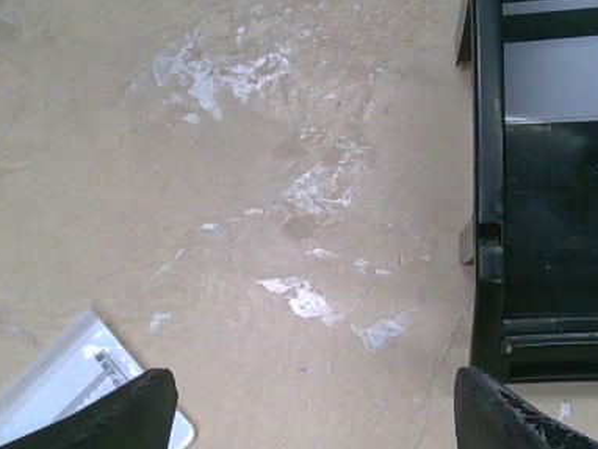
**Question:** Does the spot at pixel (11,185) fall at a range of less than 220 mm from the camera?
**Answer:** no

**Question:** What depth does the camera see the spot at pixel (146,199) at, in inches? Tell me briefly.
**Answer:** From the lens, the spot at pixel (146,199) is about 11.9 in away.

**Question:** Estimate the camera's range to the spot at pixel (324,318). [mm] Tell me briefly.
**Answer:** Relative to the camera, the spot at pixel (324,318) sits at a depth of 279 mm.

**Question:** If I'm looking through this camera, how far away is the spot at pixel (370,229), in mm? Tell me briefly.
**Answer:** The spot at pixel (370,229) is at a depth of 280 mm.

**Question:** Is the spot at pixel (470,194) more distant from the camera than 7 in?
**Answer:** yes

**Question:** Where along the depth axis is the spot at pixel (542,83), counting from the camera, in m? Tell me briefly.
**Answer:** Measured from the camera, the spot at pixel (542,83) is 0.268 m away.

